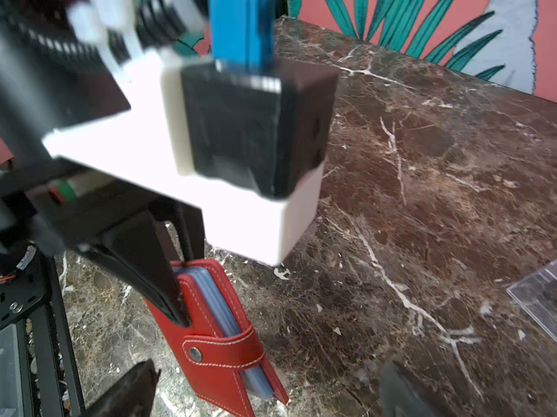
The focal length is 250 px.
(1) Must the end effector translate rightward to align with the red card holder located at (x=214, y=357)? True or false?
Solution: False.
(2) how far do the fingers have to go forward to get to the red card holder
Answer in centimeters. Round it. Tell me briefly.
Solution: 4cm more.
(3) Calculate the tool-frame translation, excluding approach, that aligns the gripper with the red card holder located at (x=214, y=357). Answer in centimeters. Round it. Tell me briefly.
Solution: It's 3cm to the left and 4cm down.
